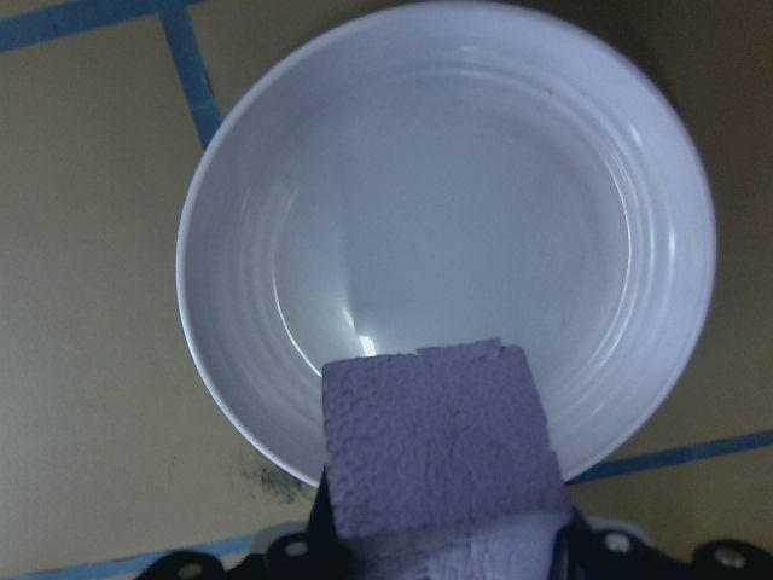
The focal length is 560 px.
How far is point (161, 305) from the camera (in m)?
0.231
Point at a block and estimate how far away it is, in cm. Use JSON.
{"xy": [437, 450], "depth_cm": 12.6}
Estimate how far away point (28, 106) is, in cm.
20.0
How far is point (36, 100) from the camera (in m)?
0.200
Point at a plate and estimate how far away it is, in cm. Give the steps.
Location: (449, 193)
Edges: (177, 248), (715, 235)
Apparent size = sqrt((715 - 177)**2 + (248 - 235)**2) = 538 px
True size ~ 19.2 cm
Depth = focal length * true size / apparent size = 560 * 19.2 / 538 = 20.0 cm
